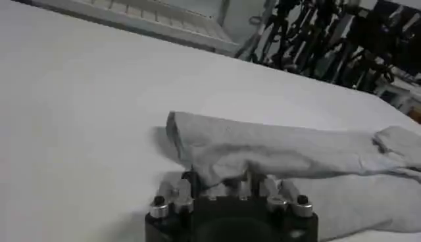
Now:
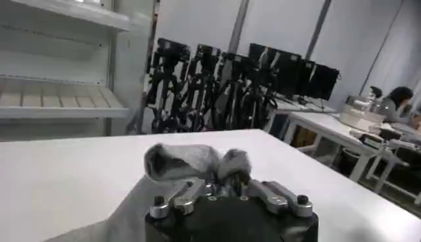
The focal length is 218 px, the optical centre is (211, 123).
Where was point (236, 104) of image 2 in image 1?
[341, 68]
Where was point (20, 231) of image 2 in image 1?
[192, 100]
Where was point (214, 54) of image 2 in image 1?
[337, 3]
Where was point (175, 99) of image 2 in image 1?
[282, 45]
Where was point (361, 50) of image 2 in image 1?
out of view
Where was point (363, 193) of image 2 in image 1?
out of view
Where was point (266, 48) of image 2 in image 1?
[401, 6]
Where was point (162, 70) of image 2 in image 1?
[275, 13]
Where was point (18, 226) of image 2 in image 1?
[190, 97]
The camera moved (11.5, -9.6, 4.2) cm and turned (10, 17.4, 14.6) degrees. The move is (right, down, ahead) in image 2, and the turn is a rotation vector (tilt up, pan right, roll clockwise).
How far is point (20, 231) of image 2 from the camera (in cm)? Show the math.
In image 1: (192, 100)
Lens distortion: small
Corrected for the turn = (192, 100) rotated by (-10, -17.4, -14.6) degrees = (121, 153)
Shift in x = 121 - 20 = 101 px
Pixels from centre = 121 - 211 = -90 px
Depth = (focal length * move right - pixels from centre * move ahead) / shift = (218 * 11.5 - (-90) * 4.2) / 101 = (2507 - (-378)) / 101 = 2885 / 101 = 28.6 cm
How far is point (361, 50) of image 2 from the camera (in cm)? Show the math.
In image 1: out of view, so can't triangulate
Estimated depth ≈ 334.3 cm
